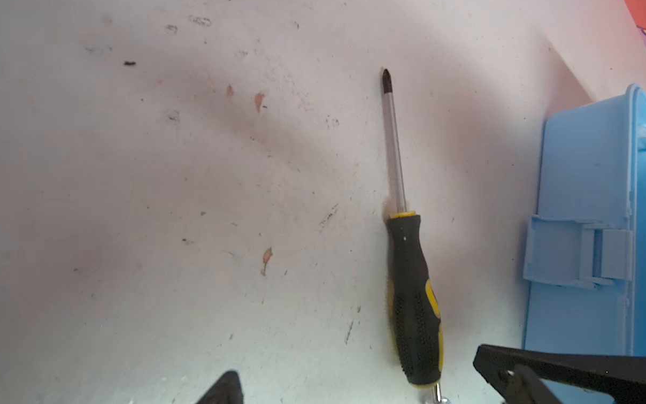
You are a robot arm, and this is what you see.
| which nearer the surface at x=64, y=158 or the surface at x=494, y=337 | surface at x=64, y=158 |
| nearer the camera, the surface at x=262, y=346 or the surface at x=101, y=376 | surface at x=101, y=376 |
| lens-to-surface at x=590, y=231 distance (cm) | 23.7 |
